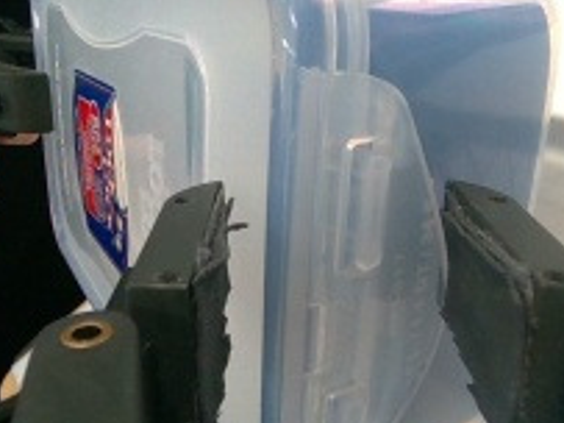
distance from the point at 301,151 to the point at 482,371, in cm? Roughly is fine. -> 4 cm
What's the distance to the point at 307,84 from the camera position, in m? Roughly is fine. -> 0.09 m
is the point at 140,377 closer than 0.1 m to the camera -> Yes
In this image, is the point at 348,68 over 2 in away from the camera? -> Yes
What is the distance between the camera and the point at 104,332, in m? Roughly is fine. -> 0.07 m
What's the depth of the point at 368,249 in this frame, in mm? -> 99 mm
